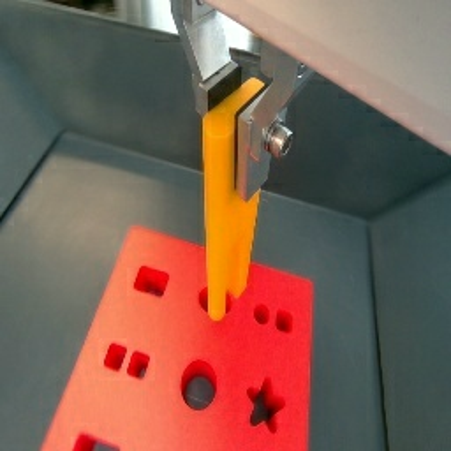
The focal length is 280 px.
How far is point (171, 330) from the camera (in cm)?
29.0
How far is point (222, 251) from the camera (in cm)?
18.1
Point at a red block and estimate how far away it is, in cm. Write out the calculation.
Position in the image: (152, 332)
Edges: (87, 339), (310, 339)
Size in the image = 310 - 87 = 223 px
Physical size ≈ 23.5 cm
Distance from the camera = focal length · physical size / size in the image = 280 · 23.5 / 223 = 29.5 cm
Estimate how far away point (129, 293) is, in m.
0.306
